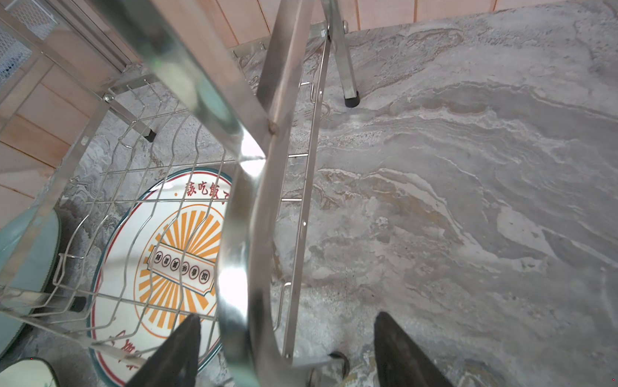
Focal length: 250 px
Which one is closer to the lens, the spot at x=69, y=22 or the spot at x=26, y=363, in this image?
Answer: The spot at x=26, y=363.
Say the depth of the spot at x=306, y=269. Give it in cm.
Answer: About 21.6 cm.
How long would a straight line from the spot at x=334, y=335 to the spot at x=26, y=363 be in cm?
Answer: About 32.8 cm.
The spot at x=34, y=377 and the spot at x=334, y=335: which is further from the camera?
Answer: The spot at x=34, y=377.
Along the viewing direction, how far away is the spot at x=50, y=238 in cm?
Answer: About 32.4 cm.
